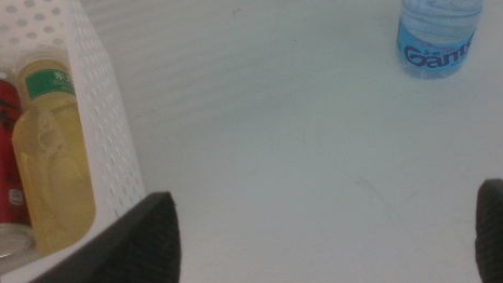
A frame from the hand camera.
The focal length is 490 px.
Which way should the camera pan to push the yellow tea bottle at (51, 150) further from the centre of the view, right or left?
Right
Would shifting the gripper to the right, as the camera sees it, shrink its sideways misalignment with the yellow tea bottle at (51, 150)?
No
